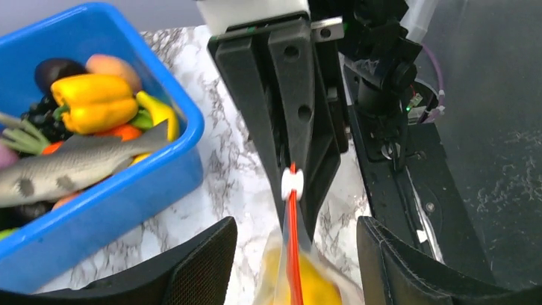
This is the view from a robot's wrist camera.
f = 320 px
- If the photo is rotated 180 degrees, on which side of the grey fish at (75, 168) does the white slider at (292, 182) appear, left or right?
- Left
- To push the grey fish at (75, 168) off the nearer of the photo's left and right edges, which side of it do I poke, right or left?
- Right
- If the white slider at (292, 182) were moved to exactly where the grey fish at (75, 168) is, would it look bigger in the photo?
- No
